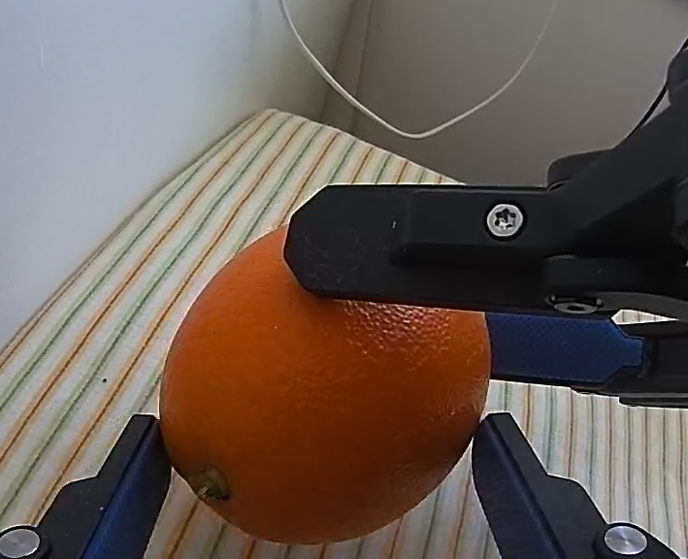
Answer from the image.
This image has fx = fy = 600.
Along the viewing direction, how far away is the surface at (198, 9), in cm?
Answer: 19.3cm.
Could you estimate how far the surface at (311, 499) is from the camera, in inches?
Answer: 3.9in.
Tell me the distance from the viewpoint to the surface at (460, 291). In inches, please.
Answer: 3.3in.
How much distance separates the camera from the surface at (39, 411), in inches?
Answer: 5.7in.
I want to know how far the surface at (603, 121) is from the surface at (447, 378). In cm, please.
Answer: 34.4cm.
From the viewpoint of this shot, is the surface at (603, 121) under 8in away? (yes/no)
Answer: No.
